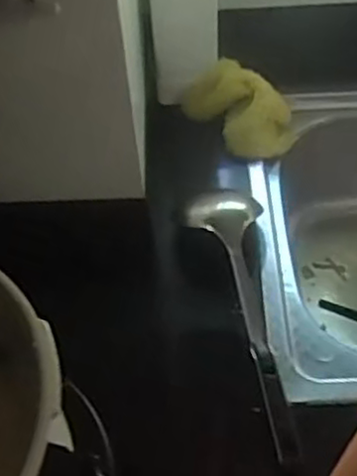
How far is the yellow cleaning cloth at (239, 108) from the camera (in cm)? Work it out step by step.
Opposite edges: (199, 77), (286, 152)
Real span: about 13.3 cm
Span in pixels = sqrt((286 - 199)^2 + (152 - 77)^2) = 115 px
Focal length: about 730 px
Depth = focal length * real span / span in pixels = 730 * 13.3 / 115 = 84.4 cm
